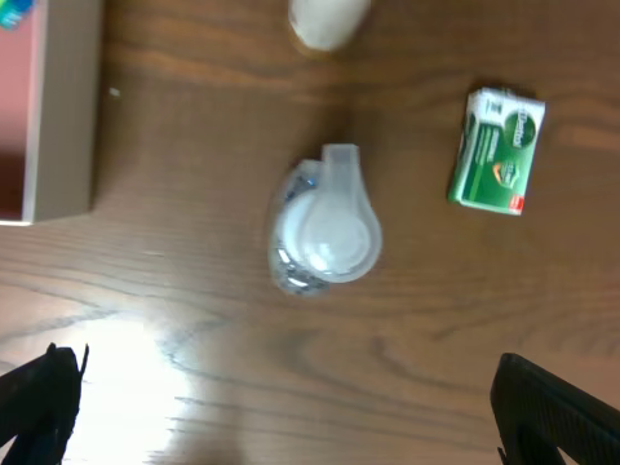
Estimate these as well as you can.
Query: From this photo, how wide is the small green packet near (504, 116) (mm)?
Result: Something like 54 mm.
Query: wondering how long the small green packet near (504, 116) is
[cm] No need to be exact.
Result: 9 cm.
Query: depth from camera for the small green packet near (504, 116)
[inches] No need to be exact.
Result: Roughly 12 in from the viewpoint.
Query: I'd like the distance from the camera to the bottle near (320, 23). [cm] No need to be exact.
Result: I'd say 26 cm.
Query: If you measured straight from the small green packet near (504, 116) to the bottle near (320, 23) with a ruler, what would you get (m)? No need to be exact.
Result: 0.16 m
